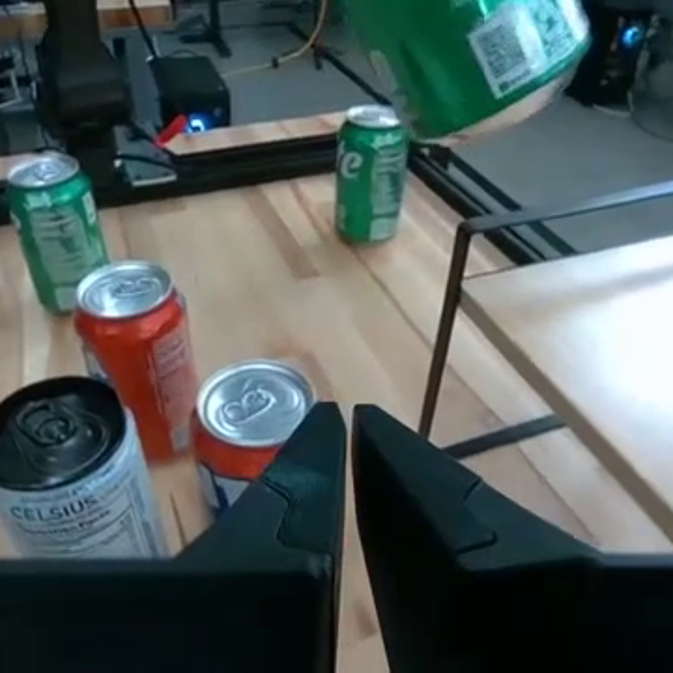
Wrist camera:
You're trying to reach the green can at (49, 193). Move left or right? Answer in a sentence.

To grasp the green can at (49, 193), the jaws have to slide left.

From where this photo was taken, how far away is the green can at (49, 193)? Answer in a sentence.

The image puts the green can at (49, 193) at a depth of 45.9 centimetres.

